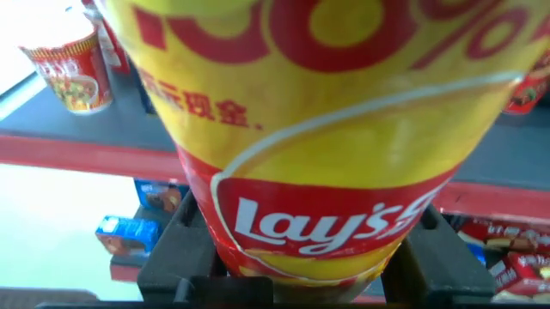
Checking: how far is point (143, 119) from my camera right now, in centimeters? 39.3 cm.
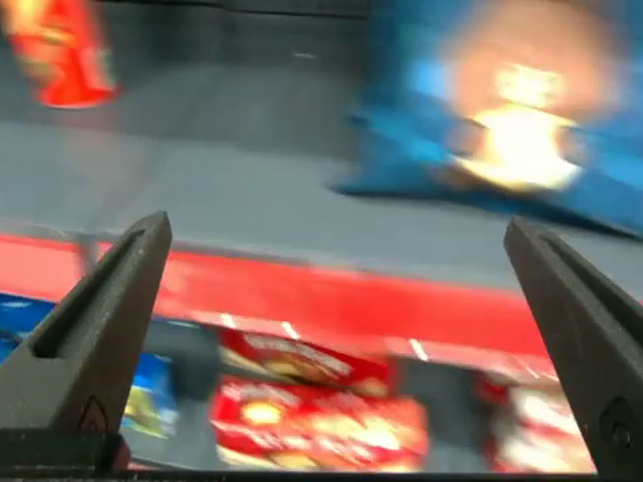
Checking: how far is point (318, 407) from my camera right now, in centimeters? 51.6 cm.
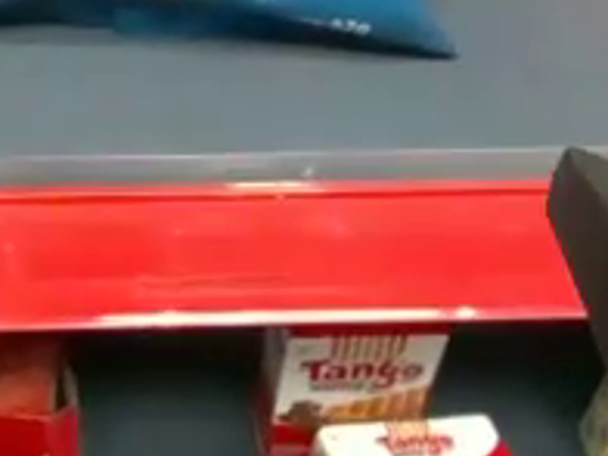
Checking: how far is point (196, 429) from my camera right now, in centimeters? 70.0 cm.
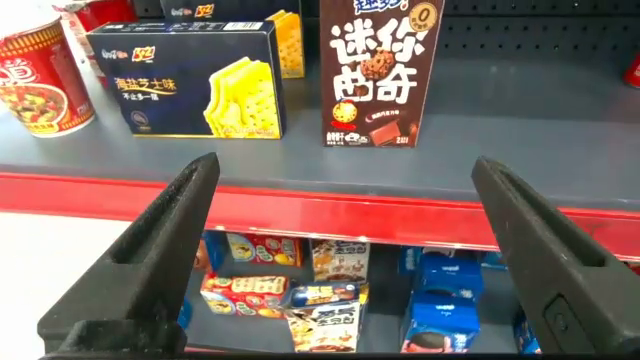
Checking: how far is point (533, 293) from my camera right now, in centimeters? 9.1 cm.
